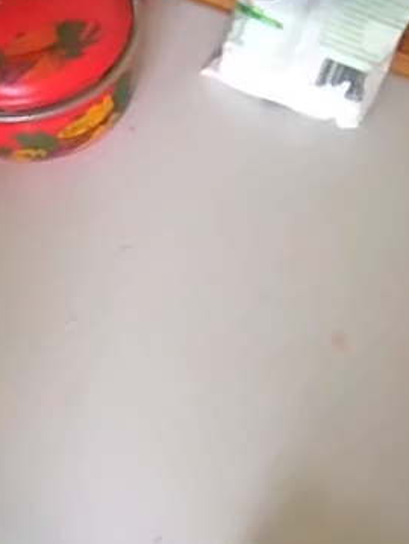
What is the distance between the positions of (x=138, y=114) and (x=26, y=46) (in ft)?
0.34

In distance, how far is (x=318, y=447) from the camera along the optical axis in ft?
1.50

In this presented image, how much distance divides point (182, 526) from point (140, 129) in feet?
0.79

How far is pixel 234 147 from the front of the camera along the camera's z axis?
52.9 centimetres

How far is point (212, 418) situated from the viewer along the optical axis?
471 mm

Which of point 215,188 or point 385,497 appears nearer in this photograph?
point 385,497

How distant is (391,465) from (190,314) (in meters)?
0.14

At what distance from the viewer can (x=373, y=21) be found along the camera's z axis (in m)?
0.50

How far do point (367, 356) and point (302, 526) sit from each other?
0.10m

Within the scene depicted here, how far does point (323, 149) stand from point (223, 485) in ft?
0.68

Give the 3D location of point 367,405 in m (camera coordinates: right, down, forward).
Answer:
(0.088, 0.071, 0.468)

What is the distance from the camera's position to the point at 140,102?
55.0 centimetres

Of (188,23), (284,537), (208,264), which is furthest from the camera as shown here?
(188,23)

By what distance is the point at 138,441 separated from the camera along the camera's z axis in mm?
472

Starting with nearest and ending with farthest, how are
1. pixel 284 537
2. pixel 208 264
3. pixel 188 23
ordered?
pixel 284 537 → pixel 208 264 → pixel 188 23

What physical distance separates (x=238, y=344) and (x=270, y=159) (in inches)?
4.68

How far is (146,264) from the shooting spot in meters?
0.51

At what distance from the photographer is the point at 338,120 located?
0.53 meters

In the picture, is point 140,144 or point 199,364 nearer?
point 199,364

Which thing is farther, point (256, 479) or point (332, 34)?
point (332, 34)

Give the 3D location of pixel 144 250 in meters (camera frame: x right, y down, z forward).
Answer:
(-0.036, -0.013, 0.517)

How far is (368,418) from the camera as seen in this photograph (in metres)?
0.46

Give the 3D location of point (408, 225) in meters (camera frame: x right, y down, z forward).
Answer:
(0.124, -0.029, 0.521)
